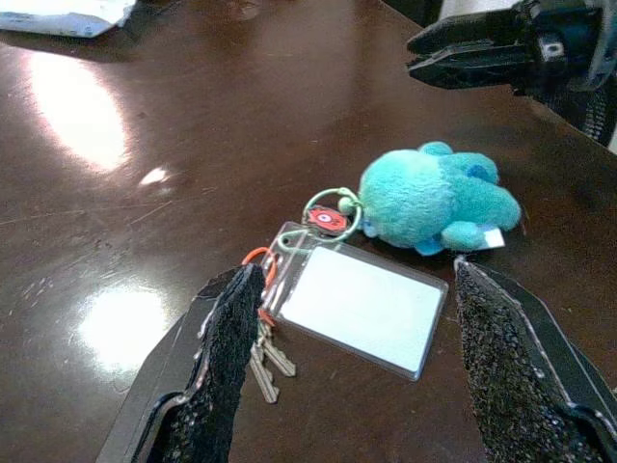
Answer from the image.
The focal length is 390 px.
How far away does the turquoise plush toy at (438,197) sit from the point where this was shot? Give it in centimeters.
22.2 cm
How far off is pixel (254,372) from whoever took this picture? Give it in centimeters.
19.8 cm
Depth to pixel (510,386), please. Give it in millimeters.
77 mm
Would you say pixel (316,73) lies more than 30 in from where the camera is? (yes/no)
no
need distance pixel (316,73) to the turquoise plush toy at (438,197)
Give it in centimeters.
20.3 cm
